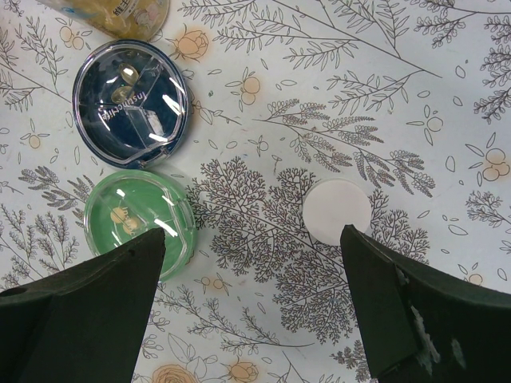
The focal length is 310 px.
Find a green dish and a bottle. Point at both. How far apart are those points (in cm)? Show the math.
Green dish: pixel (132, 203), depth ≈ 20.3 cm
Bottle: pixel (124, 19), depth ≈ 16.3 cm
Difference across the image ≈ 9.8 cm
Depth difference = 20.3 − 16.3 = 4.0 cm
Distance = √(difference across the image² + depth difference²) = √(9.8² + 4.0²) = 10.6 cm
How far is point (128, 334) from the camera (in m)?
0.107
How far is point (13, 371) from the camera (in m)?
0.061
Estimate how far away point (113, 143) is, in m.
0.193
